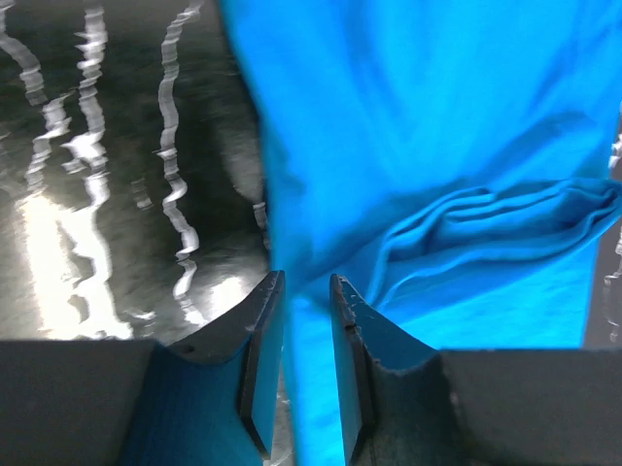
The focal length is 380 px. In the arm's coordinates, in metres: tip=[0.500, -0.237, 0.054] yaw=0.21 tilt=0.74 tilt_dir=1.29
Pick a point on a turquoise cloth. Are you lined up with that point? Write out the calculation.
Turquoise cloth: at (437, 131)
Where the gripper would land if lowered straight down: (285, 266)
Error right in the picture ≈ 0.083 m
Error up in the picture ≈ 0.061 m
Picture right, in the arm's axes = (cos(yaw), sin(yaw)) = (cos(0.21), sin(0.21)) = (0.978, 0.208)
Picture up, in the arm's axes = (-sin(yaw), cos(yaw)) = (-0.208, 0.978)
Move = error right × picture right + error up × picture up = 0.083 × (0.978, 0.208) + 0.061 × (-0.208, 0.978) = (0.068, 0.077) m
New position = tip + move = (0.500, -0.237) + (0.068, 0.077) = (0.568, -0.160) m
Length of the move = √(0.068² + 0.077²) = 0.103 m
Lined up (within 0.02 m)? 0.103 ≥ 0.02, so no
